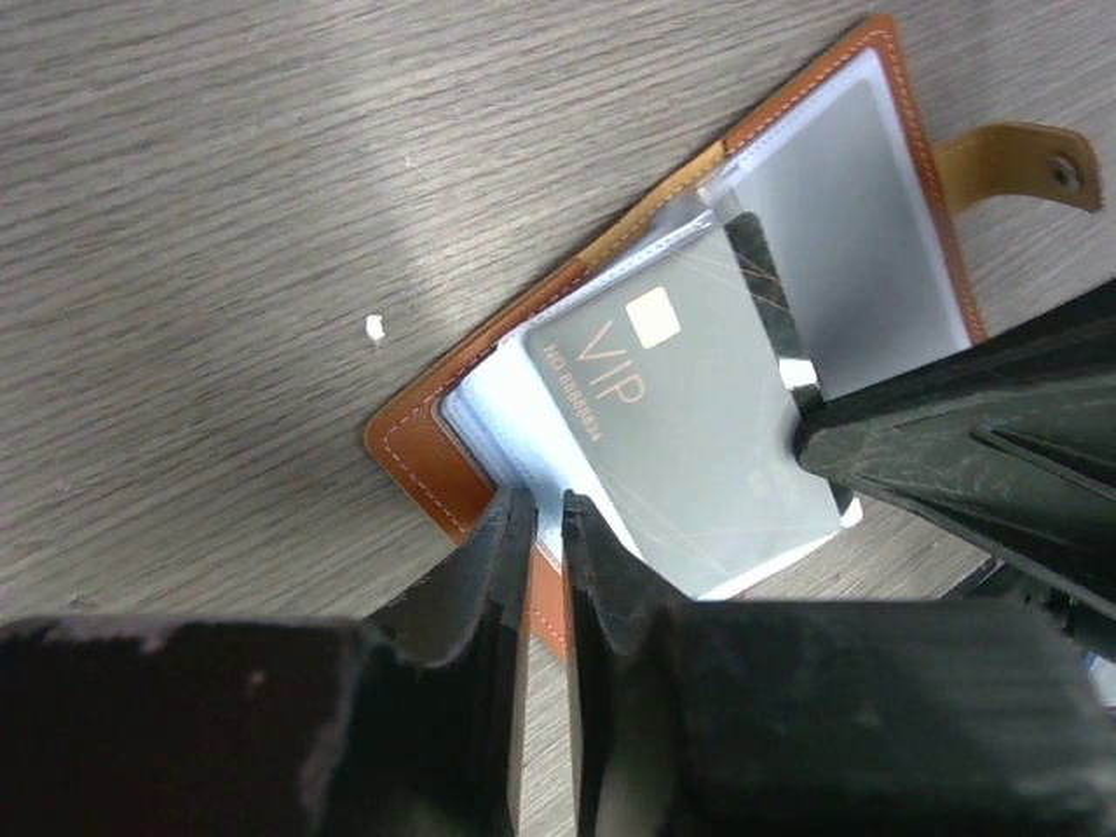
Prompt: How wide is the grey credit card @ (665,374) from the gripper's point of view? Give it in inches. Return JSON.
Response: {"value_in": 2.1}

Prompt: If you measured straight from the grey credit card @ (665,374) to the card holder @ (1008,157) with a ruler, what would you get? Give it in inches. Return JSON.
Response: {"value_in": 4.4}

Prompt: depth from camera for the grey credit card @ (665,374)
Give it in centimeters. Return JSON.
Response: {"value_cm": 14.6}

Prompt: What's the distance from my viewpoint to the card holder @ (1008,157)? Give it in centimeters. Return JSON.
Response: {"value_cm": 17.3}

